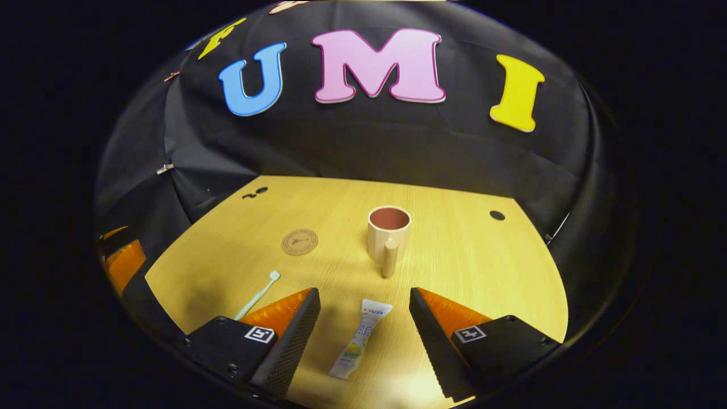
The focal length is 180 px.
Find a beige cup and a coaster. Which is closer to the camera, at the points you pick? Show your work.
Beige cup: at (389, 219), depth ≈ 36.9 cm
Coaster: at (299, 243), depth ≈ 40.7 cm
Comparison: 36.9 < 40.7
Closer: beige cup
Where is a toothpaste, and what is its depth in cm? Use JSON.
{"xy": [375, 310], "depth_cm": 25.3}
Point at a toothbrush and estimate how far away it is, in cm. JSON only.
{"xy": [274, 274], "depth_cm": 31.8}
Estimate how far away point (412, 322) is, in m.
0.236
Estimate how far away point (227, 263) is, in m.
0.339
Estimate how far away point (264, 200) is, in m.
0.599
